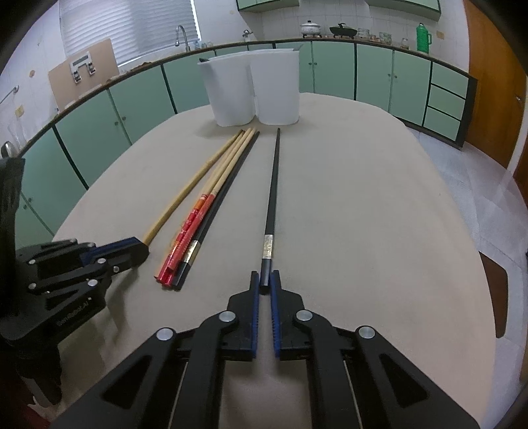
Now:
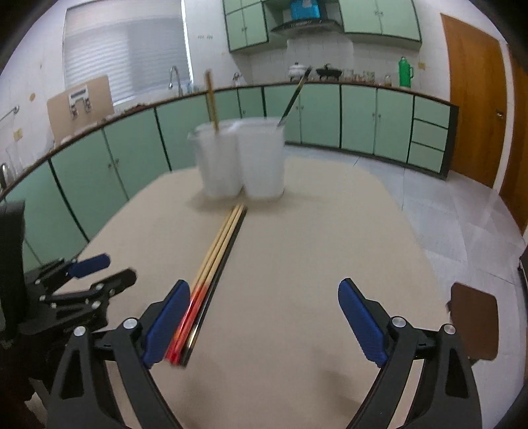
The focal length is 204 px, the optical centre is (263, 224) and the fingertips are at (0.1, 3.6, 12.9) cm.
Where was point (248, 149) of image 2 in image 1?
[263, 72]
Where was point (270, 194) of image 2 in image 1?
[284, 123]
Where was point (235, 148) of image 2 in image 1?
[248, 73]
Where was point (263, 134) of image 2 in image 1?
[279, 57]
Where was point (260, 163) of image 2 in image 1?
[274, 86]
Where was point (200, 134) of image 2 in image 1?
[210, 59]
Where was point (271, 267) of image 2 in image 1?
[286, 179]
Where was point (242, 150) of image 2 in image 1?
[256, 74]
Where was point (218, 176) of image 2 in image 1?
[229, 103]
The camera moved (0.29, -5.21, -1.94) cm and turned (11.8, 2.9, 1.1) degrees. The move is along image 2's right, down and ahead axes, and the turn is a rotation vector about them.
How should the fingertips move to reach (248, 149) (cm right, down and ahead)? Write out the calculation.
Same point in image 1: (263, 72)
Lens distortion: too large to triangulate
Depth: about 28.3 cm
Right of the camera: about -2.2 cm
Down from the camera: about -11.0 cm
From the fingertips = (right, down, depth) - fingertips = (-2.2, -11.0, 28.3) - (0.1, 3.6, 12.9) = (-2.3, -14.6, 15.4) cm
Between the fingers? no
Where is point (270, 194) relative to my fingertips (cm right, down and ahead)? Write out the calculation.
Same point in image 1: (284, 123)
Lens distortion: too large to triangulate
Depth: about 33.6 cm
Right of the camera = (x - centre x) * depth / focal length = (270 - 263) * 33.6 / 204 = 1.2 cm
Down from the camera = (y - centre y) * depth / focal length = (194 - 224) * 33.6 / 204 = -4.9 cm
From the fingertips = (right, down, depth) - fingertips = (1.2, -4.9, 33.6) - (0.1, 3.6, 12.9) = (1.1, -8.5, 20.7) cm
Between the fingers? no
